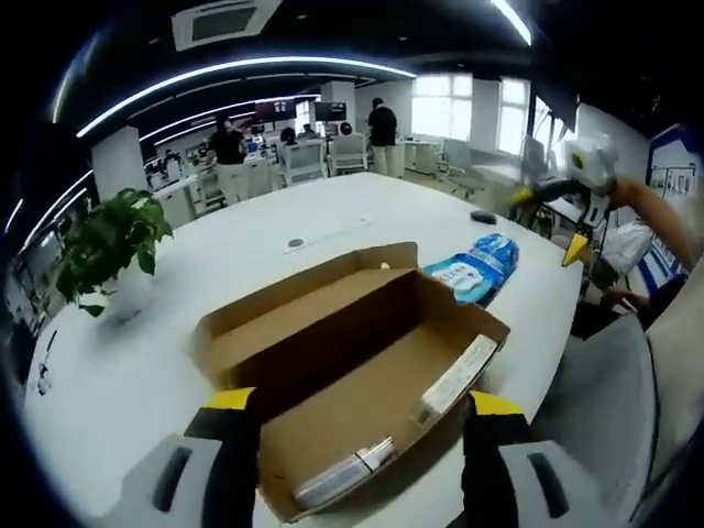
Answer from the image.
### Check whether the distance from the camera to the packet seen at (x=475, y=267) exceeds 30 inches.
nope

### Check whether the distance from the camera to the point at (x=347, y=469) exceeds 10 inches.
nope

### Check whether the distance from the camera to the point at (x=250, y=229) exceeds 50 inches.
nope

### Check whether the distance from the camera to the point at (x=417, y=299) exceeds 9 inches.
yep

